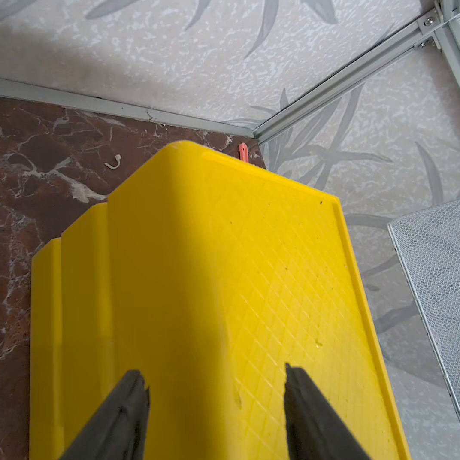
Please say distance from gripper finger tip until the yellow case at <204, 282>. [inches] Leave out the unit.
1.3

